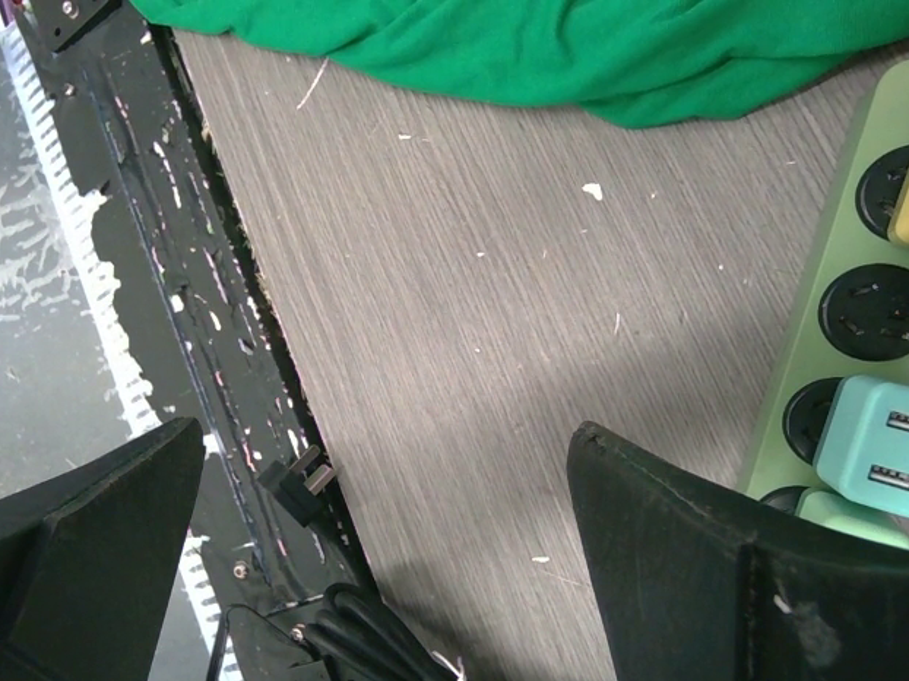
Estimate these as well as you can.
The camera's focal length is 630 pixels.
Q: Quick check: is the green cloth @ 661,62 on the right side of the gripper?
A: yes
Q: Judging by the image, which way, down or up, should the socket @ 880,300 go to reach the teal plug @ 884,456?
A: down
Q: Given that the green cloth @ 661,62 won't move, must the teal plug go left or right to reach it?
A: left
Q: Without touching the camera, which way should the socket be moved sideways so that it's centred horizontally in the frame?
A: left
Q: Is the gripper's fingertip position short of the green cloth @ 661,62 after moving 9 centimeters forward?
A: yes
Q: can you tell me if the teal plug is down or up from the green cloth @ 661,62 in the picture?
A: down
